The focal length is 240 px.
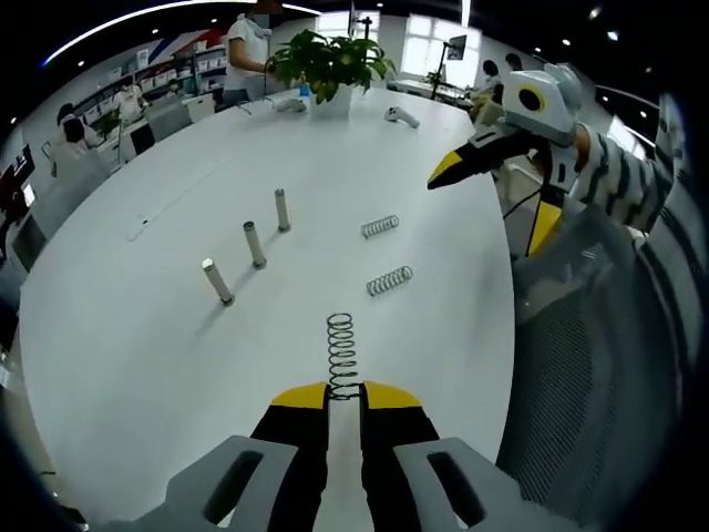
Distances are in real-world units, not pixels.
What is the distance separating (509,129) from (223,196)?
0.417 m

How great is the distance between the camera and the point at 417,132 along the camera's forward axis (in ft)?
2.035

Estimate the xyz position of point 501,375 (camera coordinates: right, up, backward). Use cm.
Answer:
(15.6, -10.2, -18.9)

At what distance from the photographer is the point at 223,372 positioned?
0.177 m

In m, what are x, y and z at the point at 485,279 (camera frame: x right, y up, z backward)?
(0.175, -0.004, -0.266)

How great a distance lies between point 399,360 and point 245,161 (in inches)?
18.66

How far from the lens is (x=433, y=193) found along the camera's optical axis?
37.9cm

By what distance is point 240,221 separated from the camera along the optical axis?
11.82 inches

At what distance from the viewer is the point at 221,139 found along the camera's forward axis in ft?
1.745

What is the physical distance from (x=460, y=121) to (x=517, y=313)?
1.109 metres

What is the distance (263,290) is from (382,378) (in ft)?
0.481

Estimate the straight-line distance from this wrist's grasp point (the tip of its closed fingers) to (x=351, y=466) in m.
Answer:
0.093

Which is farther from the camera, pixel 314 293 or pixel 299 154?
pixel 299 154

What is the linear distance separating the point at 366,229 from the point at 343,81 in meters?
0.607

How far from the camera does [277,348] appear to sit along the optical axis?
7.78 inches

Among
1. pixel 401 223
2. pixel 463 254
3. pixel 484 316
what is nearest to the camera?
pixel 484 316

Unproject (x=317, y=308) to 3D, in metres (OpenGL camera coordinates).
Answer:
(-0.032, -0.031, -0.226)

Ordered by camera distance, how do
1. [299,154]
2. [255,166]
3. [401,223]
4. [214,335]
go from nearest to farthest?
[214,335] → [401,223] → [255,166] → [299,154]

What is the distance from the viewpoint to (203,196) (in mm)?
339

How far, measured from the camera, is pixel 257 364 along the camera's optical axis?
0.613 ft

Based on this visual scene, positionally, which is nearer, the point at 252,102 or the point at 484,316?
the point at 484,316

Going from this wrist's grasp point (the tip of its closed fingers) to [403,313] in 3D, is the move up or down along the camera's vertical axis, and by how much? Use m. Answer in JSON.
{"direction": "up", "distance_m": 0.022}

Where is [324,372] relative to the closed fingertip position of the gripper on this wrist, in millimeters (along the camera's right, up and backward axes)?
(-25, -24, -73)

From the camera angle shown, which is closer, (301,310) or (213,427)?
(213,427)

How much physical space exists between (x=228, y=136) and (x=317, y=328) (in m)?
0.656

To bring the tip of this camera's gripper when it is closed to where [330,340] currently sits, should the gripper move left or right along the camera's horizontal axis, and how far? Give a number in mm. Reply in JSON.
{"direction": "left", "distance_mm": 21}

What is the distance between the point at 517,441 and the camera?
0.494 ft
